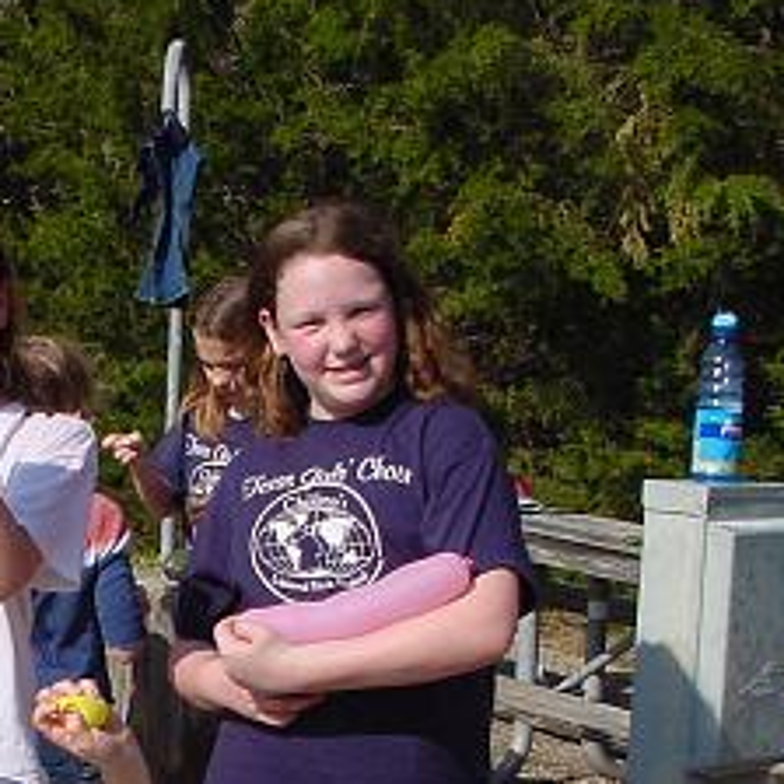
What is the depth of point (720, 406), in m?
4.180
